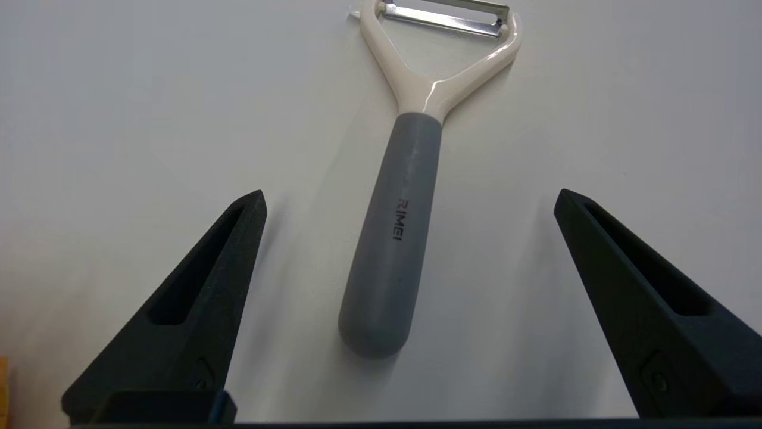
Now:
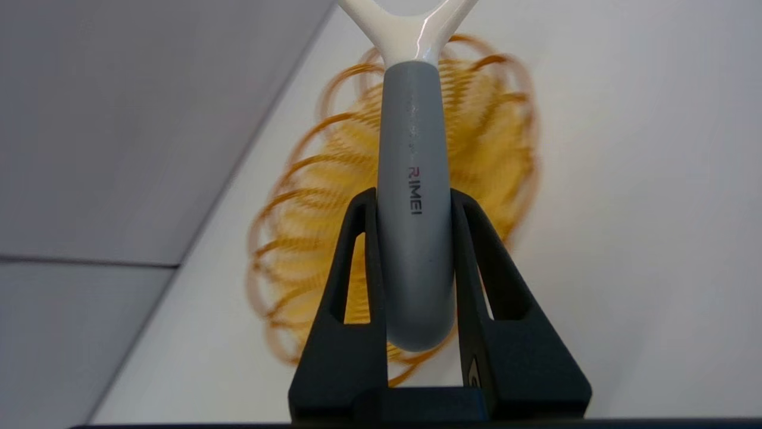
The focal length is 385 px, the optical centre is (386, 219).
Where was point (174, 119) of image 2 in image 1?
out of view
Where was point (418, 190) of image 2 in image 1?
moved
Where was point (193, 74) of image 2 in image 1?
out of view
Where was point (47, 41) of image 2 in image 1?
out of view
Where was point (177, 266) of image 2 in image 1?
out of view
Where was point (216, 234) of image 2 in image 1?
out of view
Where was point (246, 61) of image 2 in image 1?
out of view
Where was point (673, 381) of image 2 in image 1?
out of view
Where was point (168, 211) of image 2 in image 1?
out of view
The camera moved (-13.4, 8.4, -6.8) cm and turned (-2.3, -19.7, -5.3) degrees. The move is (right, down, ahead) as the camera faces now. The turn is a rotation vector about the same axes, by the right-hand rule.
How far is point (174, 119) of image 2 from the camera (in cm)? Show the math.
In image 1: out of view, so can't triangulate
Depth ≈ 22.6 cm
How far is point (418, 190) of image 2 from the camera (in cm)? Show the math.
In image 1: it moved, so can't triangulate
Depth ≈ 10.8 cm
